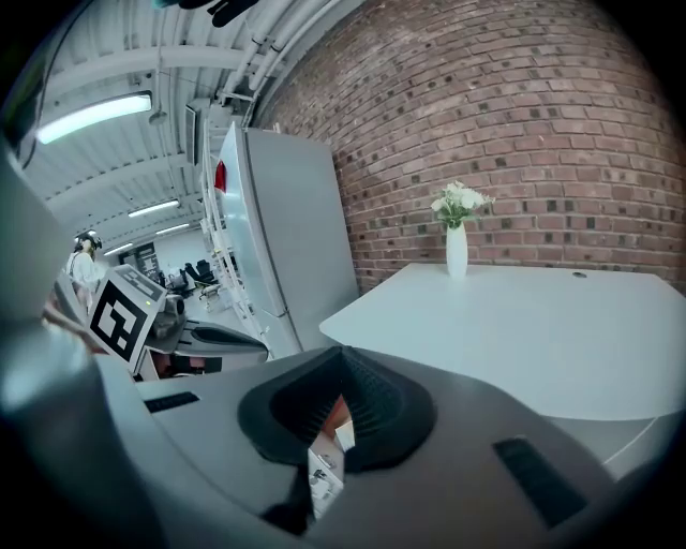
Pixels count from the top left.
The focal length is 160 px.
Where along the depth axis is pixel (x=424, y=191), counting from the camera?
(a) 318 millimeters
(b) 1316 millimeters
(c) 647 millimeters
(d) 156 millimeters
c
What's the range from the camera to pixel (x=328, y=235)?
(a) 1635 millimeters
(b) 860 millimeters
(c) 452 millimeters
b
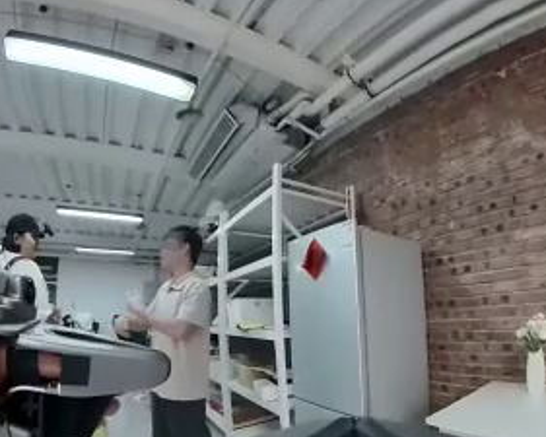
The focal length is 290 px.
Where along the depth axis is pixel (x=140, y=80), counting from the camera?
(a) 1198 millimeters
(b) 1918 millimeters
b
What's the range from the camera to pixel (x=535, y=300)?
(a) 445 millimeters
(b) 920 millimeters
b
